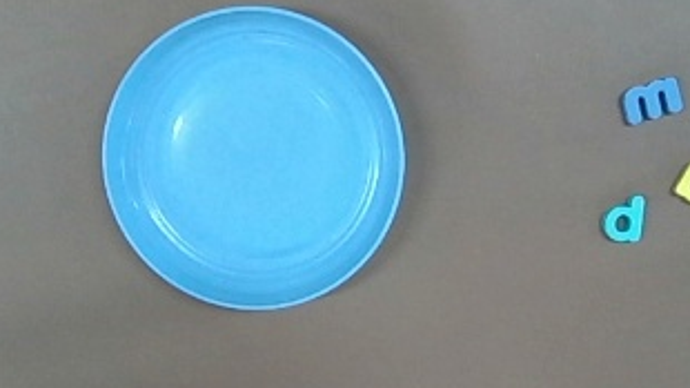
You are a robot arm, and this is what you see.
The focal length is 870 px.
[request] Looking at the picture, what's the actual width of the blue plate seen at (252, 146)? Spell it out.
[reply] Twenty centimetres
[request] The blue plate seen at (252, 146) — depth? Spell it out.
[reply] Fifty-eight centimetres
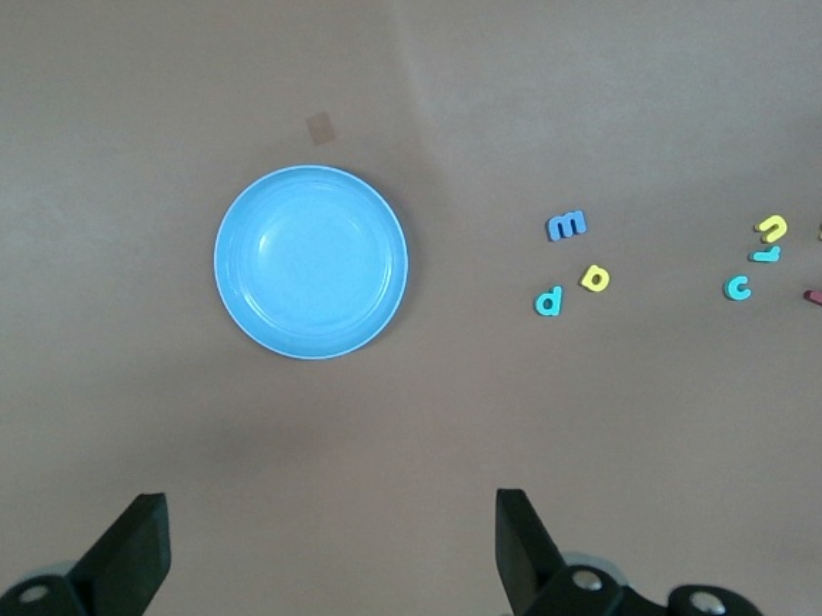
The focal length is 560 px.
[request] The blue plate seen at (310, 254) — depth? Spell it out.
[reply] Fifty-eight centimetres
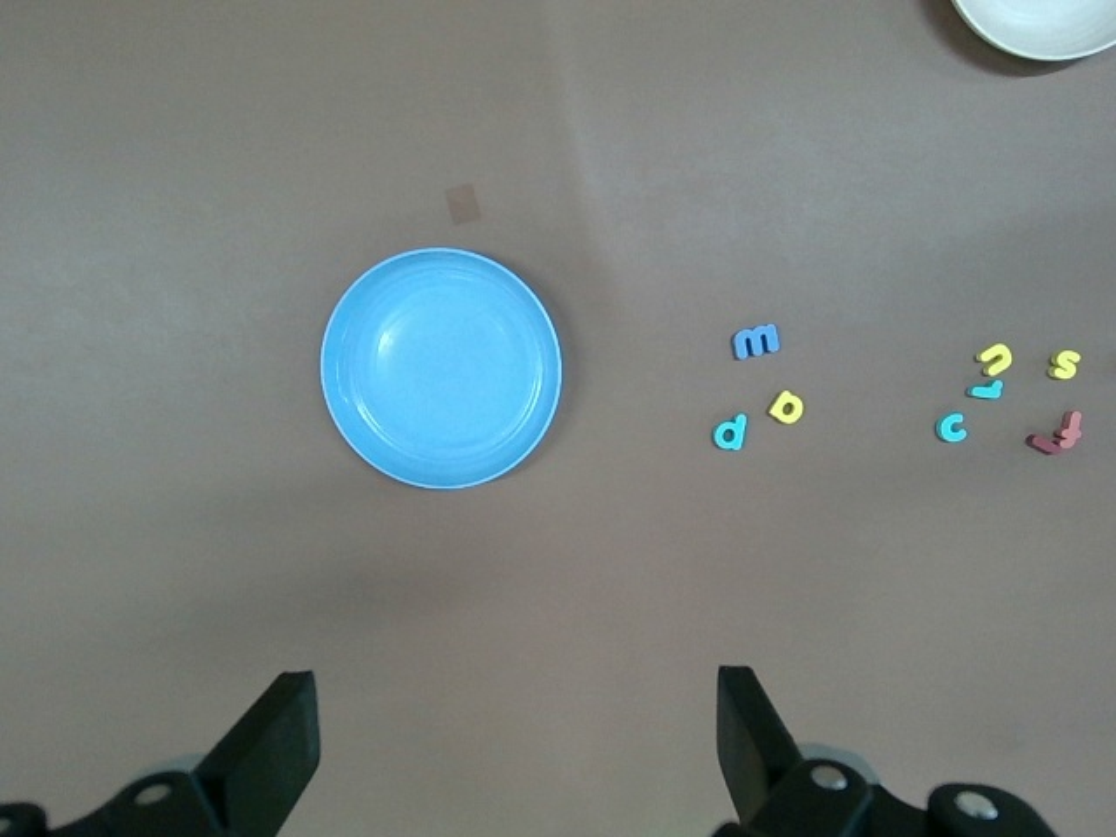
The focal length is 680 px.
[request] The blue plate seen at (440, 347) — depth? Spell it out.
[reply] Fifty-seven centimetres
